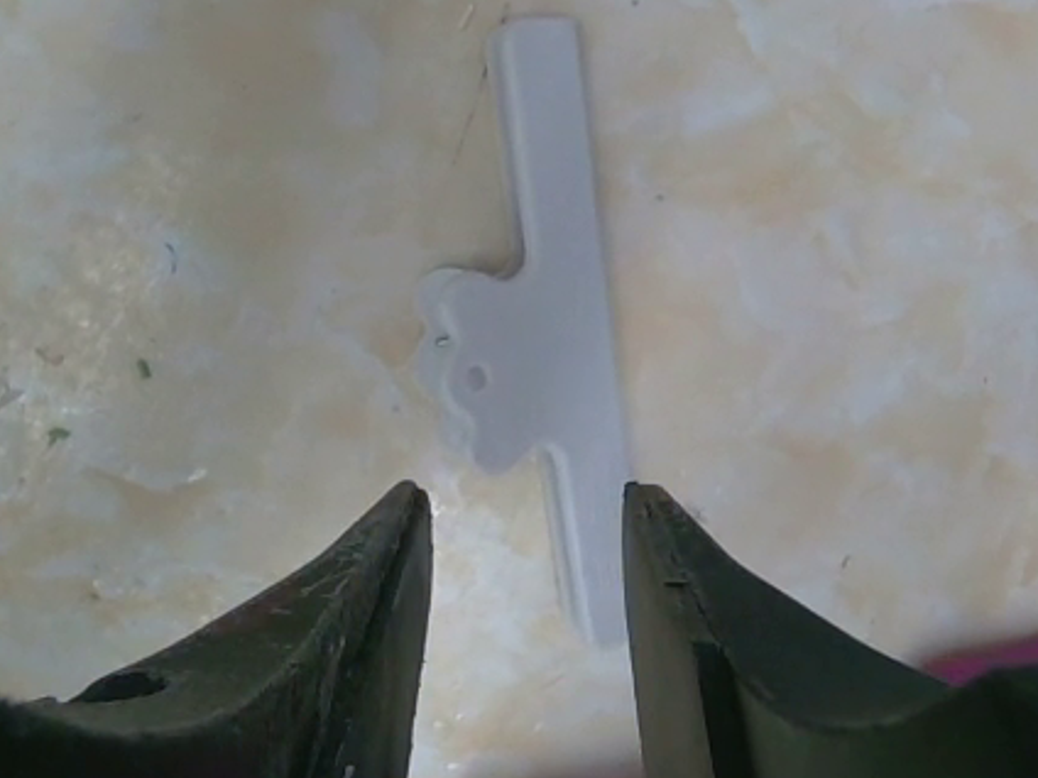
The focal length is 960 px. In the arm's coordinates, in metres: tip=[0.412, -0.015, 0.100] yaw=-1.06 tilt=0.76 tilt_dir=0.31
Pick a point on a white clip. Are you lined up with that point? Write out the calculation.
White clip: at (544, 341)
Spot straight below the gripper: (481, 426)
Offset right in the image ≈ 0.016 m
Offset up in the image ≈ 0.018 m
Image right, in the arm's axes = (cos(yaw), sin(yaw)) = (cos(-1.06), sin(-1.06)) = (0.489, -0.872)
Image up, in the arm's axes = (-sin(yaw), cos(yaw)) = (0.872, 0.489)
Move = offset right × image right + offset up × image up = 0.016 × (0.489, -0.872) + 0.018 × (0.872, 0.489) = (0.024, -0.005) m
Goal = tip + move = (0.412, -0.015) + (0.024, -0.005) = (0.436, -0.020) m
Distance to move = √(0.024² + (-0.005)²) = 0.025 m
Lined up (within 0.02 m)? 0.025 ≥ 0.02, so no
